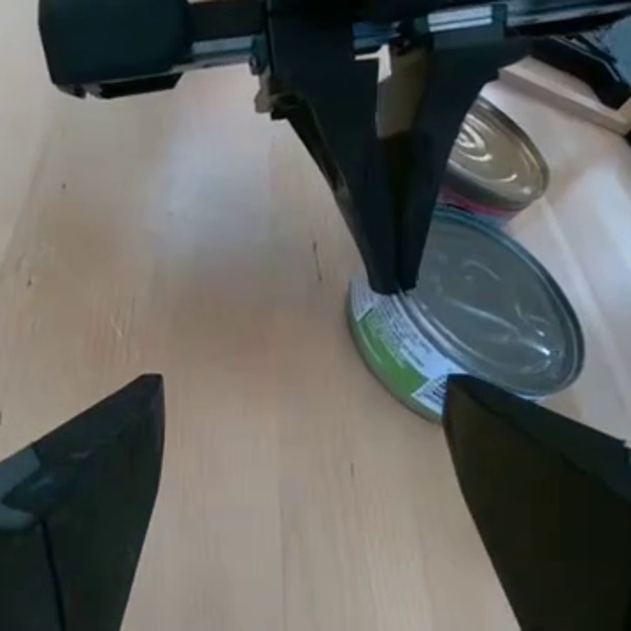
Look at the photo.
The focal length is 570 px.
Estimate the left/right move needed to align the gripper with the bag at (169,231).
Bag not visible
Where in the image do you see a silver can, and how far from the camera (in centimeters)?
(474,333), 19.4 centimetres
